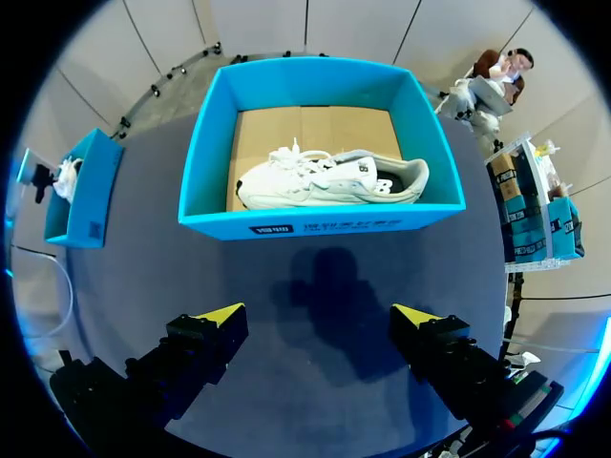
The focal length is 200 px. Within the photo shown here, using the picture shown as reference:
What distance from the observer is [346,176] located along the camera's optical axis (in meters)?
0.251

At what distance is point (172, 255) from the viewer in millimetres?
317

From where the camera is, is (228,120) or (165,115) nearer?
(228,120)

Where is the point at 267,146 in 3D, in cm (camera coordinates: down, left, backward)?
(-17.4, 10.1, -36.1)

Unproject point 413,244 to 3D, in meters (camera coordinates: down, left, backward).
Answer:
(0.019, -0.181, -0.355)

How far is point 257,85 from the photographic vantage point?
0.999 ft

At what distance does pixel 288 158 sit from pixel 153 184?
34.6 cm

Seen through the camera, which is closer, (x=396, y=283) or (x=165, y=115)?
(x=396, y=283)

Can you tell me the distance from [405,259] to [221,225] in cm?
31.1

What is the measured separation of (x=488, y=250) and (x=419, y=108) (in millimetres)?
371

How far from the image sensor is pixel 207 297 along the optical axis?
31.1 cm

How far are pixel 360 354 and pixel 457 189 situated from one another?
31.7 cm

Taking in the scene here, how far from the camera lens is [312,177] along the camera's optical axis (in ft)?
0.829

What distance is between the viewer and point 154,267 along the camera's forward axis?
308 mm

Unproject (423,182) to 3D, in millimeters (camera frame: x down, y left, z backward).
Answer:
(-72, -145, -247)

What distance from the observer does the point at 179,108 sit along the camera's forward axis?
124.8 cm

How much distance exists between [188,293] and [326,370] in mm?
292

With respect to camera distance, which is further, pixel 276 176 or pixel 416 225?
pixel 416 225

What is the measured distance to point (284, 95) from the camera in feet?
1.134

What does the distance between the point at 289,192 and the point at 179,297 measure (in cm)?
29.1

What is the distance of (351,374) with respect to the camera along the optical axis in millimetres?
304

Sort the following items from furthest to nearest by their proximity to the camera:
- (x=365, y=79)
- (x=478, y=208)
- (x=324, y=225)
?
(x=478, y=208) > (x=365, y=79) > (x=324, y=225)

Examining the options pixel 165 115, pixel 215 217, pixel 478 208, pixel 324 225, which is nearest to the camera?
pixel 215 217
